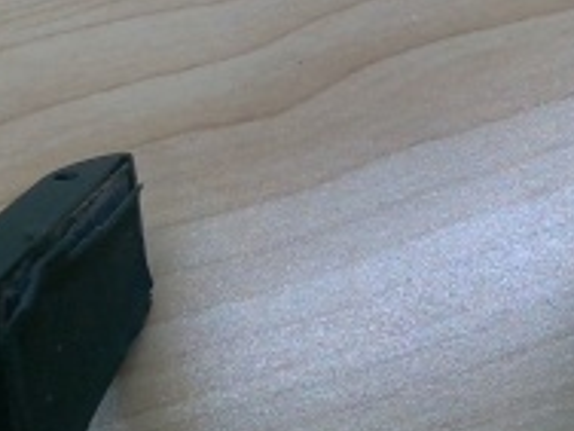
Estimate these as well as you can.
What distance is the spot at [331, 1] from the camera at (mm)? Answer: 128
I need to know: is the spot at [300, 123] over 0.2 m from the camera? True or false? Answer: False.
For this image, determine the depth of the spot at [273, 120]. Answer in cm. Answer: 11.8
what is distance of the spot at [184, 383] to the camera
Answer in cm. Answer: 10.2
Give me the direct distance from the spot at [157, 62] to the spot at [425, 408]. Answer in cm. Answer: 7.7
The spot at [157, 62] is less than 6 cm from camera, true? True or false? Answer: False.
